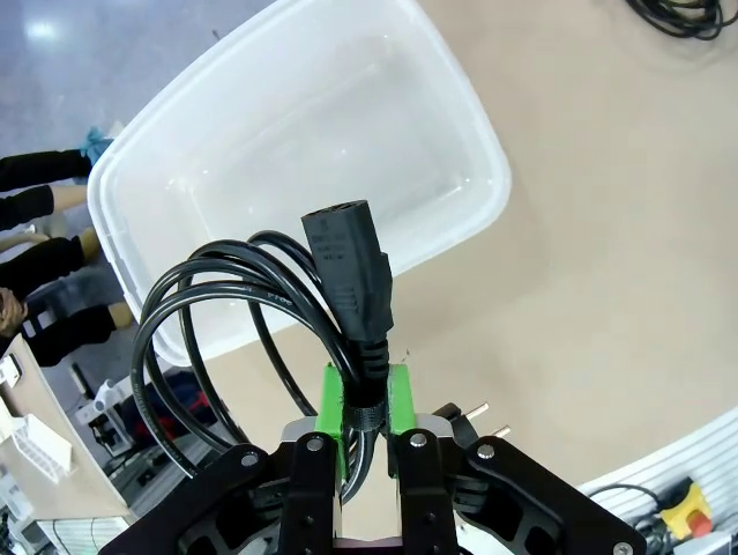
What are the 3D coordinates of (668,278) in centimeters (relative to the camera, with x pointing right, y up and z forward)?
(28.8, 0.1, 33.2)

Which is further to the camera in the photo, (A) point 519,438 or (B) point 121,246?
(A) point 519,438

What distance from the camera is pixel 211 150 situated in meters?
0.393

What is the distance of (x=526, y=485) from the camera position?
0.085 meters

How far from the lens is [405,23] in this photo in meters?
0.244

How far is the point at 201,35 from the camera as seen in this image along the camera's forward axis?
1272 mm

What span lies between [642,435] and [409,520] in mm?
436

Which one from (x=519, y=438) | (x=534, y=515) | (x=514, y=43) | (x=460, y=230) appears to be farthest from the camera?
(x=519, y=438)

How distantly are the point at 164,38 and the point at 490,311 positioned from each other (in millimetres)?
1611

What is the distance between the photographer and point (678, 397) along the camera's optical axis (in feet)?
1.156

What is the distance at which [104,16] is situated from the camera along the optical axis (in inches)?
52.71

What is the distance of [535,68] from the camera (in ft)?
1.052

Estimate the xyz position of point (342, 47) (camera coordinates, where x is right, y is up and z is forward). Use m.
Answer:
(-0.023, 0.201, 0.330)

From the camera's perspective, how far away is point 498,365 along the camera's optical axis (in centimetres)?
39.5

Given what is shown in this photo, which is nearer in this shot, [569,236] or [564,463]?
[569,236]

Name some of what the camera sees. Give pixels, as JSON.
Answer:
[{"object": "coiled black cable", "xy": [290, 285]}, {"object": "clear plastic bin", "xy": [139, 175]}]

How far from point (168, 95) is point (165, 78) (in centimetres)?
137.2

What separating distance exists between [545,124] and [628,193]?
0.326 ft
